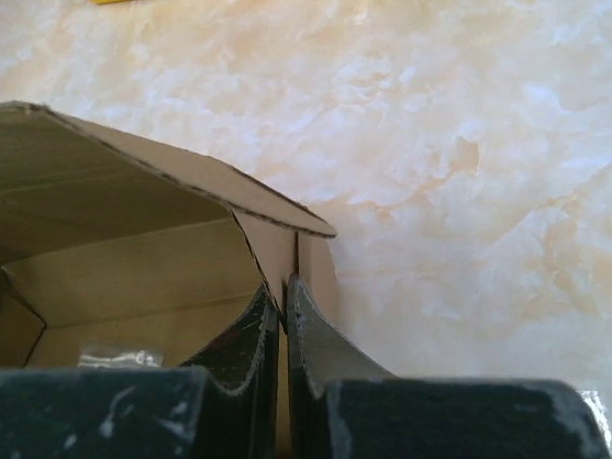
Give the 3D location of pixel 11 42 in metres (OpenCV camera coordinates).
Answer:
(-0.272, -0.173, 0.387)

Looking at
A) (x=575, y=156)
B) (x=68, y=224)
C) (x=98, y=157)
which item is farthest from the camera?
(x=575, y=156)

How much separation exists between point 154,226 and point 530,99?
20.3 centimetres

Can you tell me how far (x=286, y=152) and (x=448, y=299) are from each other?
0.125 m

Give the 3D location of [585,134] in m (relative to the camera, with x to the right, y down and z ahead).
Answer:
(0.139, -0.047, 0.215)

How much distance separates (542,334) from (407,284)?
60 mm

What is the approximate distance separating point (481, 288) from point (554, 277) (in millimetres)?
31

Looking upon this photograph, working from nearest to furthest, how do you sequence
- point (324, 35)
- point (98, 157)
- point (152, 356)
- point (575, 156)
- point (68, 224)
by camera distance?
1. point (98, 157)
2. point (68, 224)
3. point (575, 156)
4. point (152, 356)
5. point (324, 35)

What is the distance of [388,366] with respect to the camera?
196 millimetres

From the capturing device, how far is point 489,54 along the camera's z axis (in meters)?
0.247

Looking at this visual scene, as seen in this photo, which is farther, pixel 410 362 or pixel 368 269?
pixel 368 269

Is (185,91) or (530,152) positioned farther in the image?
(185,91)

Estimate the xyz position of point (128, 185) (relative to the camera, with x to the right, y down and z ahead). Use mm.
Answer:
(-64, -16, 153)

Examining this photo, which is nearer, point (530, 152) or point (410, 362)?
point (410, 362)

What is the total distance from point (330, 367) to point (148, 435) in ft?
0.165

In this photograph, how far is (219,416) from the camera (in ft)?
0.117

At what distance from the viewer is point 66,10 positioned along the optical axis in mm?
383

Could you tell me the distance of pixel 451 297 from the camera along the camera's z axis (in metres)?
0.201

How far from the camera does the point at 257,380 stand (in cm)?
7.0

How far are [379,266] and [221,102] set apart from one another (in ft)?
0.515

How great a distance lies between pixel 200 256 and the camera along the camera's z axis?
0.210 metres

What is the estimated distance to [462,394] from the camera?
3.3 cm

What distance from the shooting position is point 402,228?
22.0 cm
